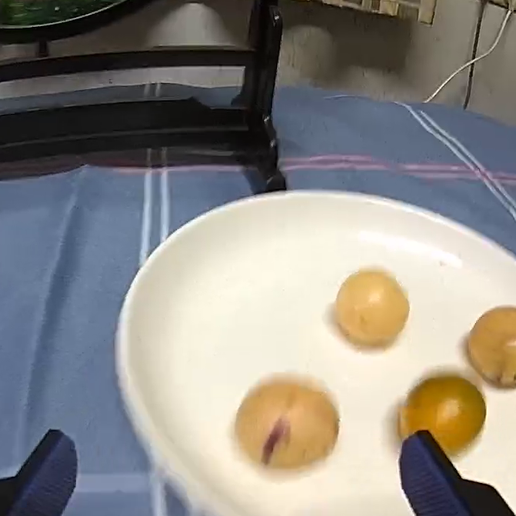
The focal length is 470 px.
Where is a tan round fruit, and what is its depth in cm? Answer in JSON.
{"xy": [284, 421], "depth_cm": 17.3}
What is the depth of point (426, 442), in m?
0.10
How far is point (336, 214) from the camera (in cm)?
30.5
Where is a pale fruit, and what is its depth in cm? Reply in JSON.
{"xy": [371, 306], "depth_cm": 23.1}
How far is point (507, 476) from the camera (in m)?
0.19
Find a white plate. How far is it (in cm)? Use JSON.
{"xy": [229, 306], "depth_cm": 25.7}
